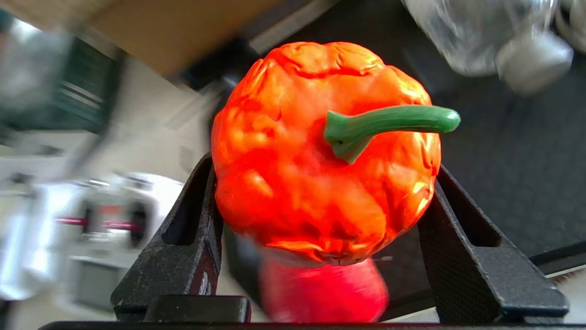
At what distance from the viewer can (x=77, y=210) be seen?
0.319m

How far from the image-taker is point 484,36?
200 millimetres

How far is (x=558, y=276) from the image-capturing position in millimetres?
179

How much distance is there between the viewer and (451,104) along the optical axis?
23.7 cm

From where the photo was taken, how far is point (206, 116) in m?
0.375

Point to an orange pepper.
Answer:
(325,151)

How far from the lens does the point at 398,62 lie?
0.268 meters
